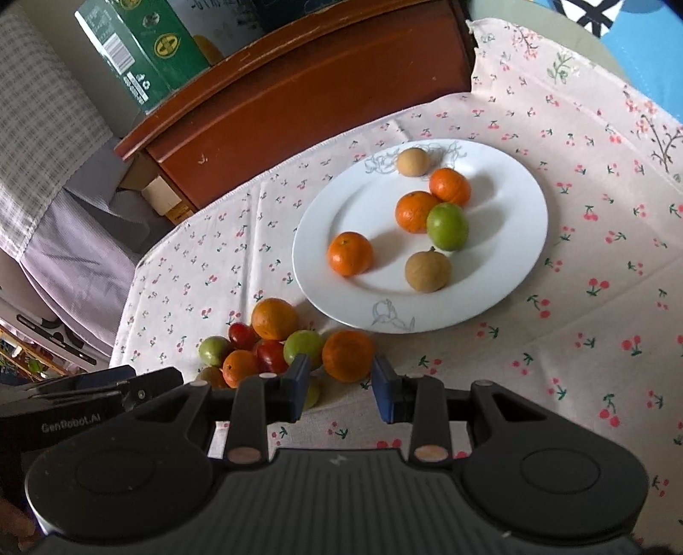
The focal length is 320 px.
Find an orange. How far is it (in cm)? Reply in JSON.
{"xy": [348, 355], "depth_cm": 17.8}
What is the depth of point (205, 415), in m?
0.077
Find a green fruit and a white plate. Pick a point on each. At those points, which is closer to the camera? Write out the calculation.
Green fruit: pixel (447, 226), depth ~ 19.3 cm
White plate: pixel (504, 179), depth ~ 22.0 cm
Comparison: 19.3 < 22.0
Answer: green fruit
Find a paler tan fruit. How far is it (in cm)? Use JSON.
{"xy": [412, 161], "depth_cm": 25.7}
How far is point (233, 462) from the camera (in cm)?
5.4
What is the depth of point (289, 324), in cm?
22.1
